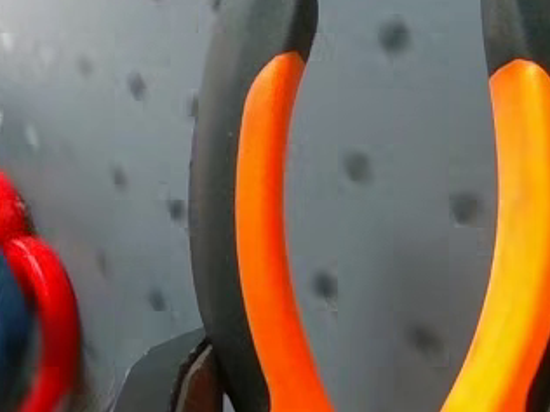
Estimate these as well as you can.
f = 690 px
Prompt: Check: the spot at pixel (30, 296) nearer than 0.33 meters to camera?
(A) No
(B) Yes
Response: B

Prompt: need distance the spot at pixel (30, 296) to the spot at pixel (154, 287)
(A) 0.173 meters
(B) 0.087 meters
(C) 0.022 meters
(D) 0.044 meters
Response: D

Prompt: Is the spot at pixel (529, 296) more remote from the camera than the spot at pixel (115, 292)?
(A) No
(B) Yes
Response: A

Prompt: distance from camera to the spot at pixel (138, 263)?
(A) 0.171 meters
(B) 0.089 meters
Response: A

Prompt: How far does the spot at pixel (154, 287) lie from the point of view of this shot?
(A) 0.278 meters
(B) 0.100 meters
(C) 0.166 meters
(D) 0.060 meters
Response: C

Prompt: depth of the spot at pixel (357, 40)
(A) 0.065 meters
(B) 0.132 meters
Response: B

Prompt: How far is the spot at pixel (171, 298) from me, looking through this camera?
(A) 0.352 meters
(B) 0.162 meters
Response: B

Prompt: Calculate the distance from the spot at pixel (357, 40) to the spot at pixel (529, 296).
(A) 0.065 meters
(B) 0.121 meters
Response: A

